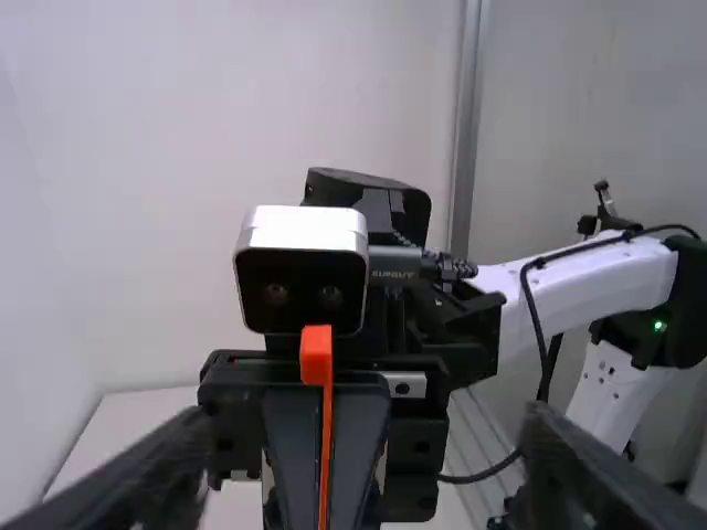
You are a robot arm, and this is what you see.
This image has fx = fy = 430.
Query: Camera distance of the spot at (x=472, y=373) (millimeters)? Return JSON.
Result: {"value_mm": 273}
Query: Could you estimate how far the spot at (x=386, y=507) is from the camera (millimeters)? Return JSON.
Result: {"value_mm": 179}
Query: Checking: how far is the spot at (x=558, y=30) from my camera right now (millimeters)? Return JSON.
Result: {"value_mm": 764}
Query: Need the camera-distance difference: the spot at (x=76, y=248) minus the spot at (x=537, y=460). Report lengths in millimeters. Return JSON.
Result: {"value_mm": 739}
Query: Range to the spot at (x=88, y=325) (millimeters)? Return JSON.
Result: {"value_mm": 880}
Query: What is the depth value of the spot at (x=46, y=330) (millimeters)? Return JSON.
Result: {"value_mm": 782}
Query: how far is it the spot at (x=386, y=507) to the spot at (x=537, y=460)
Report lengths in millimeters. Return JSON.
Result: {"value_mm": 123}
